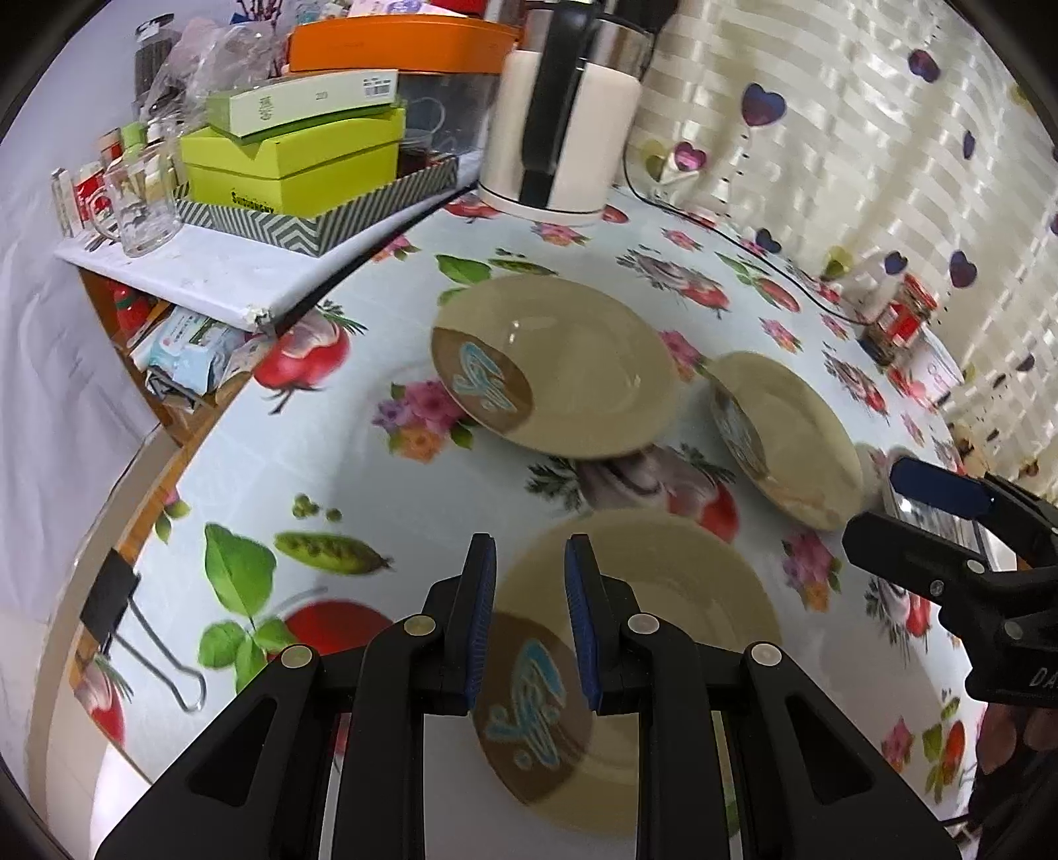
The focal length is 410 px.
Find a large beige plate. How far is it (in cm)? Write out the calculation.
Location: (549, 362)
Endpoints: (435, 320), (674, 412)
Apparent span = √((674 - 435)² + (412 - 320)²) = 256 px
Real span ≈ 14.6 cm
Distance from the camera = focal length · real span / apparent span = 410 · 14.6 / 256 = 23.4 cm
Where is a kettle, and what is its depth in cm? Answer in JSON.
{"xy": [578, 108], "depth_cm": 26.8}
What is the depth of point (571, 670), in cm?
14.7
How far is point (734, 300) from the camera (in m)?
0.36
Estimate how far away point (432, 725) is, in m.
0.13
